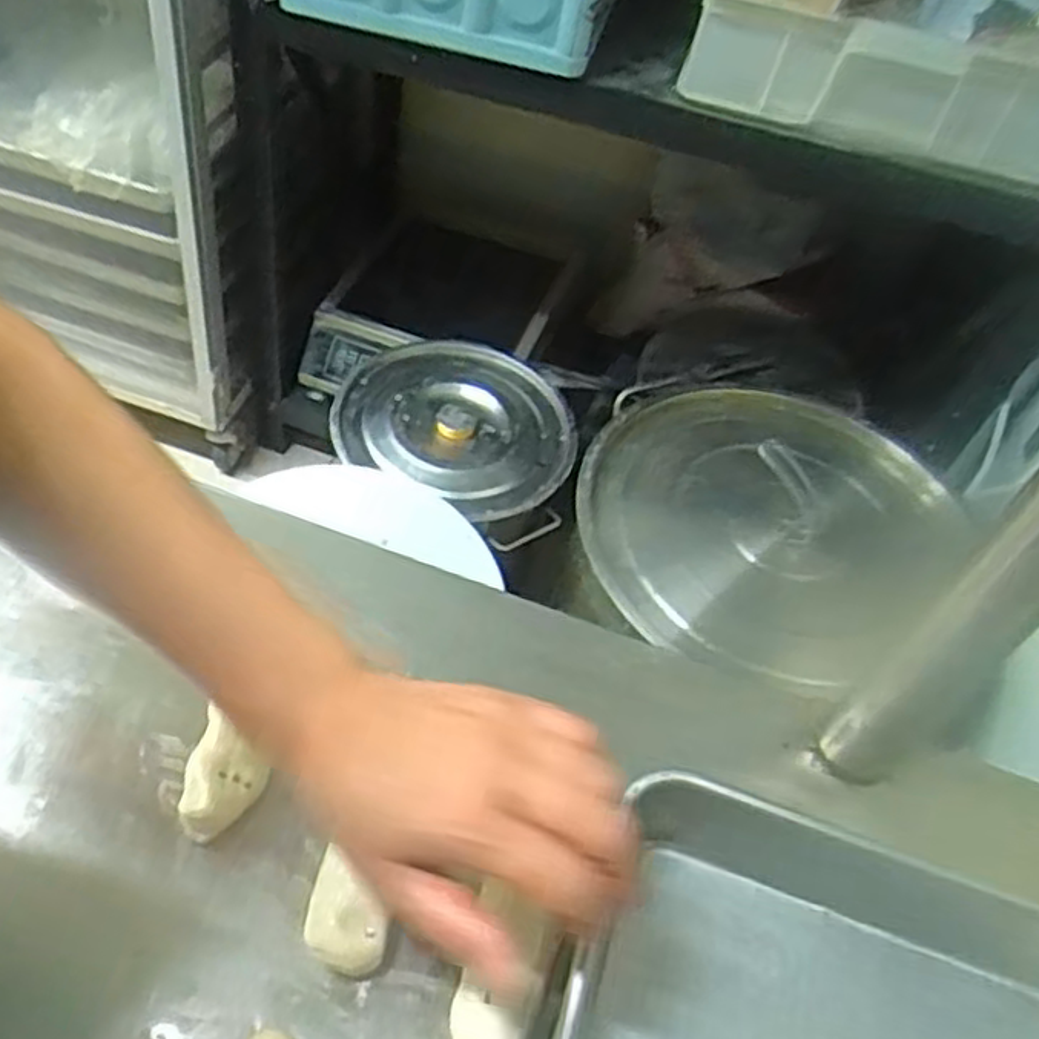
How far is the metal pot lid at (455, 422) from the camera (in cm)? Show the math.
Opposite edges: (353, 375), (569, 476)
Real size ≈ 31.8 cm
Apparent size = √((569 − 353)² + (476 − 375)²) = 238 px
Focal length ≈ 950 px
Depth = focal length × real size ÷ apparent size = 950 × 31.8 ÷ 238 = 126.9 cm
